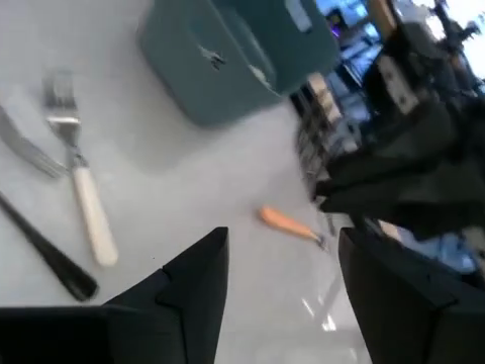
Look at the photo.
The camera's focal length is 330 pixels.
**How far is the white-handled fork at (x=80, y=192) beyond where the jaws currently end, along the gripper axis?**
6.4 in

**Before approaching the black fork at (x=57, y=265), how far must I move horizontally and vertically to be lined up?**
6.4 in left, 3.5 in down

**Relative to my gripper, is the white-handled fork at (x=80, y=192) on the left or the right?**
Left

**What distance along the pointing axis separates the jaws from the black fork at (x=57, y=265)?**
4.6 in

